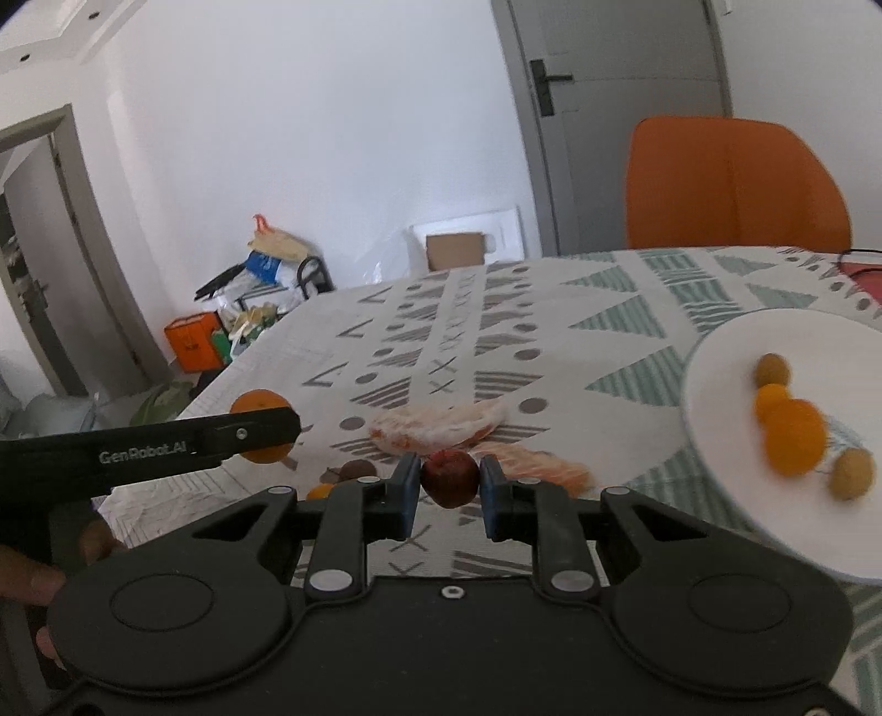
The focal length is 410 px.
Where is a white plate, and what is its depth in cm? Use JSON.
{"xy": [803, 341], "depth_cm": 19.8}
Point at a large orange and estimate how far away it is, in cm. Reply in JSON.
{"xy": [794, 423], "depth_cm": 14.7}
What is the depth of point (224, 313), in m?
1.877
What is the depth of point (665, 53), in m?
1.053
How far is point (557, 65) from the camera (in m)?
1.189
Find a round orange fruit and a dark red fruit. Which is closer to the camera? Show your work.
Round orange fruit: pixel (770, 396), depth: about 17.5 cm
Dark red fruit: pixel (451, 476), depth: about 12.4 cm
Compare the depths: 12.4 < 17.5
Closer to the camera: dark red fruit
